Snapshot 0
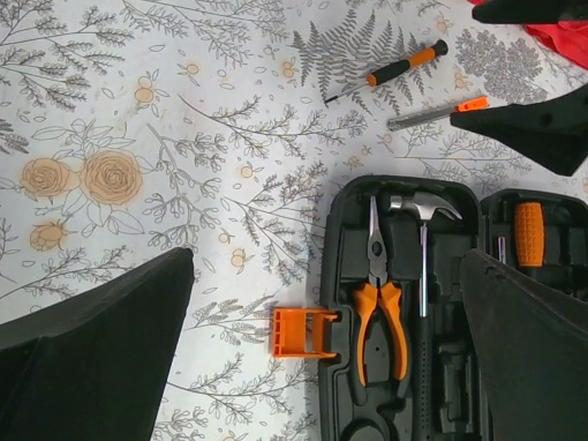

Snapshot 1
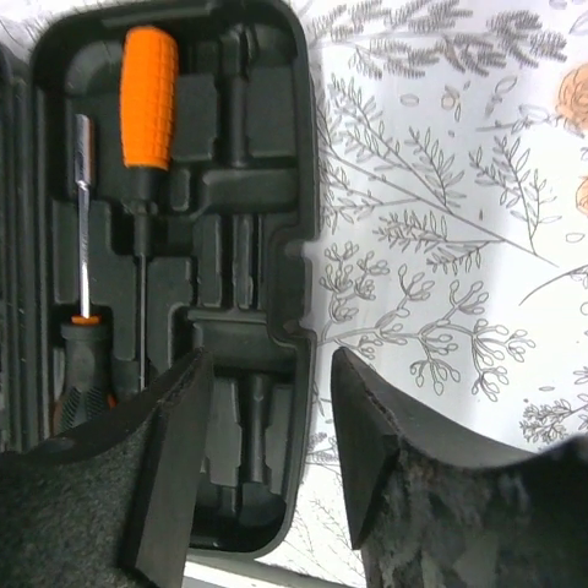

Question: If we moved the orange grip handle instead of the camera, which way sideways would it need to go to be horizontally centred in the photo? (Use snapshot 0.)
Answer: left

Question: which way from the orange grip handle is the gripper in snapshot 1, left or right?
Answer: right

